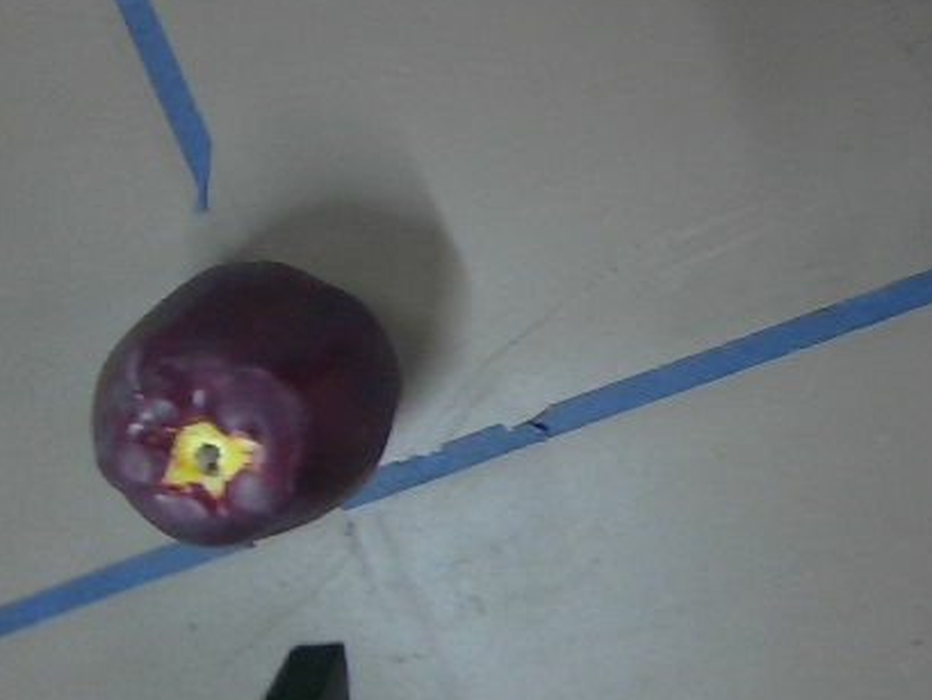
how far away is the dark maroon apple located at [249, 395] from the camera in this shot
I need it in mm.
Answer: roughly 255 millimeters
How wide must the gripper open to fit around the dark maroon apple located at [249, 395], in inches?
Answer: roughly 3.1 inches
